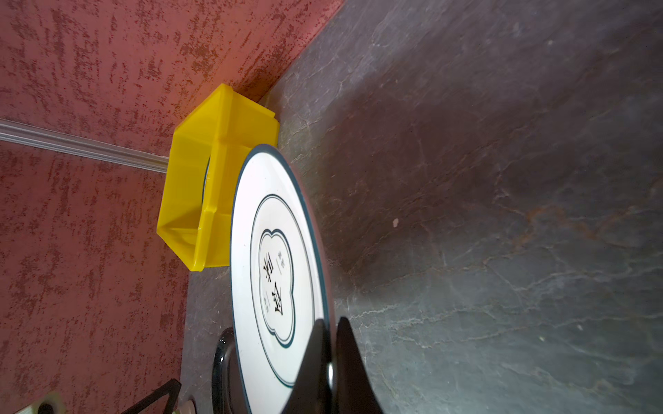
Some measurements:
Give me the depth of pixel (95, 294). A rough figure will do. Reply in plain English. -> Pixel (95, 294) lies at roughly 22 inches from the camera.
Please compute the straight-line distance between pixel (388, 356) and pixel (196, 25). A rough figure will do. Reply in plain English. -> The distance separating pixel (388, 356) and pixel (196, 25) is roughly 19 inches.
What is the distance between the camera and pixel (88, 358)? A rough figure will do. Reply in plain English. -> The distance between the camera and pixel (88, 358) comes out to 21 inches.
